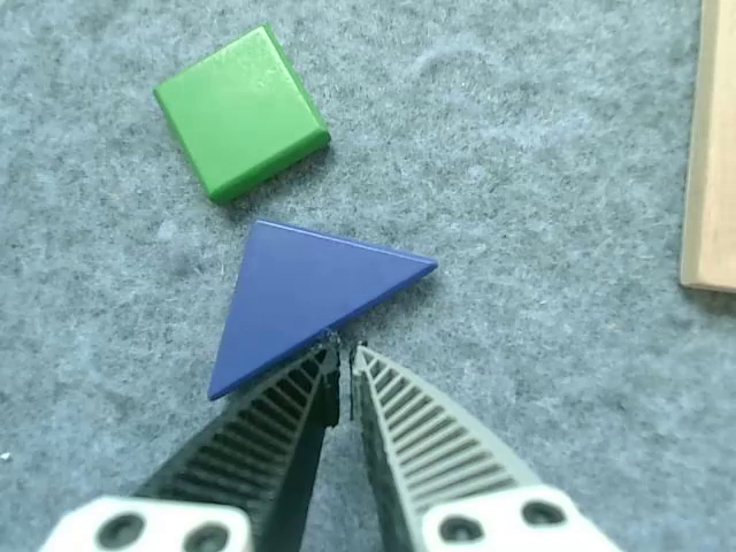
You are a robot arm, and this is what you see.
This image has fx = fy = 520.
Question: From where this photo was taken, how far away is point (277, 244)?
(1) 63 millimetres
(2) 30 millimetres
(3) 15 millimetres
(4) 129 millimetres
Answer: 4

Question: From point (277, 244), how far is point (669, 41)?
(1) 113 millimetres
(2) 56 millimetres
(3) 80 millimetres
Answer: 1

Question: How far into the scene is point (695, 495), counting from the camera?
(1) 123 millimetres
(2) 72 millimetres
(3) 357 millimetres
(4) 209 millimetres
Answer: 1

Question: Point (365, 501) to point (616, 181), how far?
(1) 102 millimetres
(2) 72 millimetres
(3) 50 millimetres
(4) 35 millimetres
Answer: 1

Question: distance from camera to point (184, 342)?
(1) 37 millimetres
(2) 72 millimetres
(3) 138 millimetres
Answer: 3

Question: depth from camera for point (25, 344)
(1) 142 millimetres
(2) 418 millimetres
(3) 292 millimetres
(4) 204 millimetres
Answer: 1

Question: So how far is point (184, 342) from point (25, 344)?
(1) 25 millimetres
(2) 14 millimetres
(3) 45 millimetres
(4) 79 millimetres
Answer: 3

Question: How far does point (669, 41) lie from the point of view of this shot?
(1) 80 millimetres
(2) 134 millimetres
(3) 48 millimetres
(4) 28 millimetres
Answer: 2

